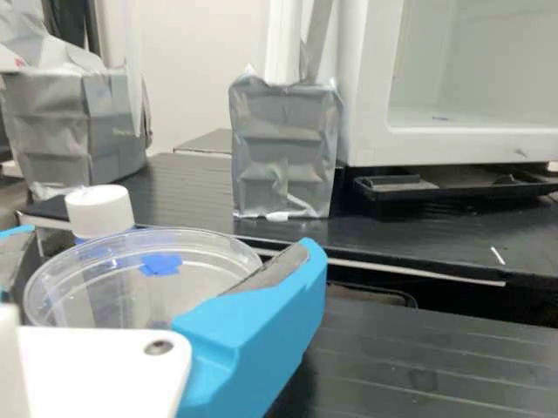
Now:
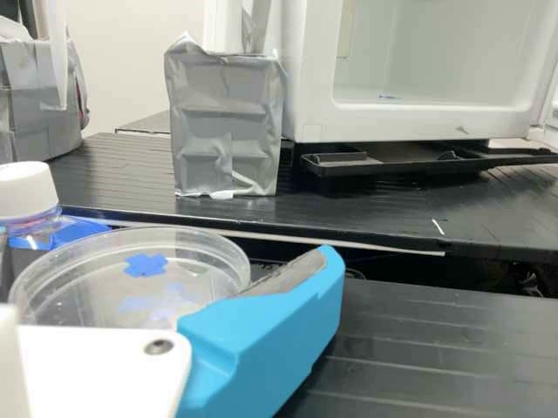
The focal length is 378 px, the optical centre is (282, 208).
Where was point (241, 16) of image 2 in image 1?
[299, 47]
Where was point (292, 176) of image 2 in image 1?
[346, 199]
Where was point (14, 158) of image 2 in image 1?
[90, 179]
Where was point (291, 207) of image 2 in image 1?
[343, 230]
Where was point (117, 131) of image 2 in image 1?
[175, 150]
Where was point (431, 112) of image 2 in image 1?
[487, 136]
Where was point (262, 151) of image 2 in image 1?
[317, 176]
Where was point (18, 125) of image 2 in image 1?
[95, 149]
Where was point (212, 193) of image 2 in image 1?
[268, 215]
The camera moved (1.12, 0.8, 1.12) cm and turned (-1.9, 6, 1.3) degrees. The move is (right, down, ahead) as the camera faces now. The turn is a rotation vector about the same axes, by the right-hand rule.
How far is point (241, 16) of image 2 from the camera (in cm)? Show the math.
Same point in image 1: (299, 47)
Lens distortion: small
Without the rotation = (299, 47) rotated by (1.9, -6, -1.3) degrees = (255, 32)
Parallax in y = 32 - 16 = 16 px
Pixels from centre = 32 - 208 = -176 px
Depth = (focal length * move down - pixels from centre * move ahead) / parallax = (378 * 0.8 - (-176) * 1.12) / 16 = (302.4 - (-197.12)) / 16 = 499.52 / 16 = 31.2 cm
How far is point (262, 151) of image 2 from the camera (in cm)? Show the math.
Same point in image 1: (317, 176)
Lens distortion: small
Without the rotation = (317, 176) rotated by (1.9, -6, -1.3) degrees = (276, 163)
Parallax in x = 276 - 262 = 14 px
Pixels from centre = 276 - 282 = -6 px
Depth = (focal length * move right - pixels from centre * move ahead) / parallax = (378 * 1.12 - (-6) * 1.12) / 14 = (423.36 - (-6.72)) / 14 = 430.08 / 14 = 30.7 cm
